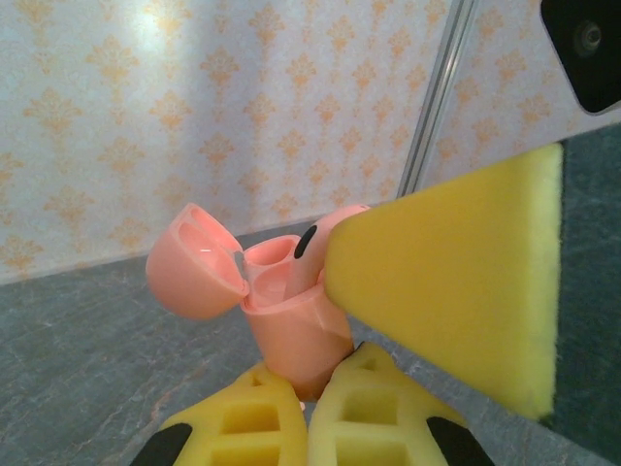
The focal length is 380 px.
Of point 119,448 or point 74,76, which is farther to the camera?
point 74,76

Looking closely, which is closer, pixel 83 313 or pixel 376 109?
pixel 83 313

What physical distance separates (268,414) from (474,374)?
0.038 meters

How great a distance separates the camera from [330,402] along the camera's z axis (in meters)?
0.064

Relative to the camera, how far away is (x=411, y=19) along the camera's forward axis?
2.315ft

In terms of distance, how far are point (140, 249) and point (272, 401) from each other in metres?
0.604

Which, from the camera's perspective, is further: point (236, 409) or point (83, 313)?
point (83, 313)

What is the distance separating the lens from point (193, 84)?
542mm

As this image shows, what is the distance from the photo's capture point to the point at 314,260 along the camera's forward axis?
79 millimetres

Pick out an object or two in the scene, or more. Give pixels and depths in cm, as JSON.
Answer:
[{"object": "lid", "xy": [194, 267], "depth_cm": 6.9}, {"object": "coral earbud", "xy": [311, 254], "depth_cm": 7.9}]

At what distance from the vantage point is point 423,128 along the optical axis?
33.60 inches

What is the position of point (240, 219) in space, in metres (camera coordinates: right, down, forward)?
(-0.121, -0.026, 0.703)

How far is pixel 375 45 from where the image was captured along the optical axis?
68.8 cm

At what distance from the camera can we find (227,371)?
0.443 metres

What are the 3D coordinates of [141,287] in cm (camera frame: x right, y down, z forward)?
(-23.4, 7.7, 54.1)

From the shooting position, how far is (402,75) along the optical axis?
761mm

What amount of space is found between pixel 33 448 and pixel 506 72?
2.890ft

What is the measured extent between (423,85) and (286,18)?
36.9 centimetres
